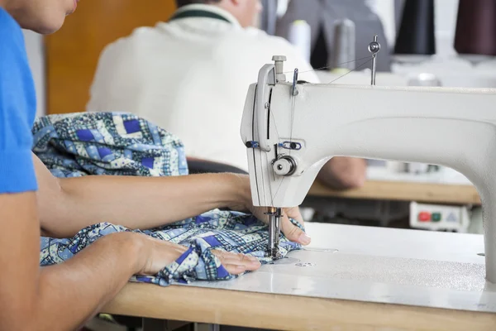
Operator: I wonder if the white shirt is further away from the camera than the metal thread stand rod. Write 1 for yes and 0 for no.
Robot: 1
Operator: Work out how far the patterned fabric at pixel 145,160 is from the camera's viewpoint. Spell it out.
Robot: Six feet.
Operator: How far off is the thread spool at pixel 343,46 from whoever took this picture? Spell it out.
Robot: Eleven feet.
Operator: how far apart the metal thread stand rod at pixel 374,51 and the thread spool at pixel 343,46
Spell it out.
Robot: Six feet.
